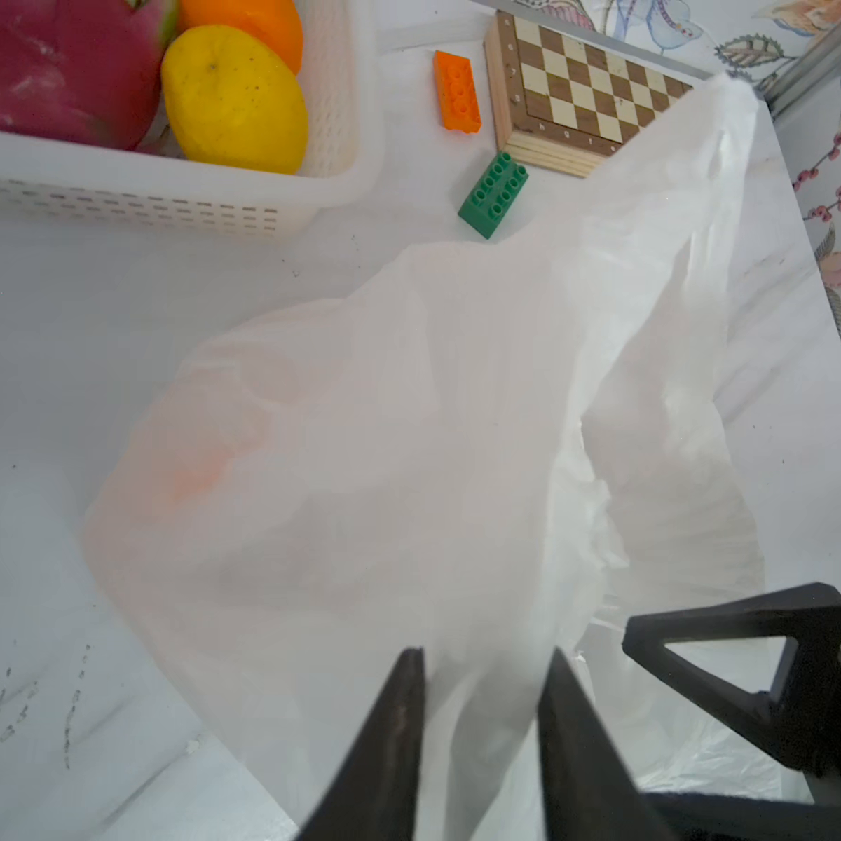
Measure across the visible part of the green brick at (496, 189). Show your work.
Actual span ≈ 6.7 cm
Endpoints: (472, 227), (515, 162)
Span in pixels = √((515 - 472)² + (227 - 162)²) = 78 px
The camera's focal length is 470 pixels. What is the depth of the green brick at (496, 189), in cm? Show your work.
Depth = focal length · actual span / span in pixels = 470 · 6.7 / 78 = 40.4 cm
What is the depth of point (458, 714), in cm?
8.5
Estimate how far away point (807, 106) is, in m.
0.660
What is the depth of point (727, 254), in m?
0.160
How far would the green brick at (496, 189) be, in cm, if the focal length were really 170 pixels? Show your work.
Depth = focal length · actual span / span in pixels = 170 · 6.7 / 78 = 14.6 cm
